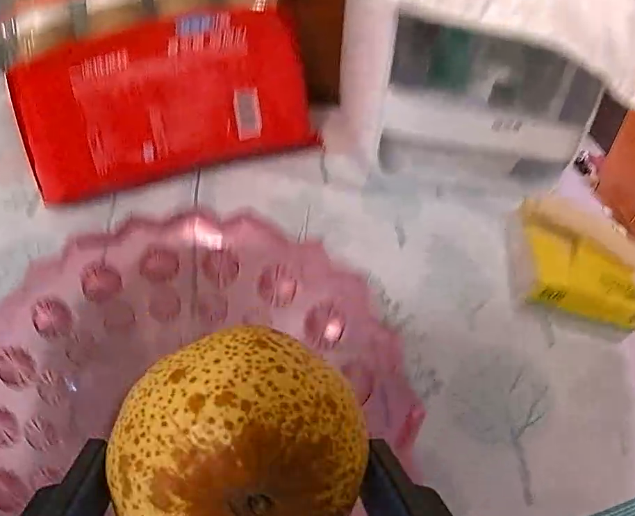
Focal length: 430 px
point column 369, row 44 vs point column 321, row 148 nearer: Point column 369, row 44
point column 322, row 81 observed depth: 514 millimetres
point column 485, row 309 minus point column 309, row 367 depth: 250 millimetres
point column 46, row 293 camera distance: 247 millimetres
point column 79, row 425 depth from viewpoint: 233 millimetres
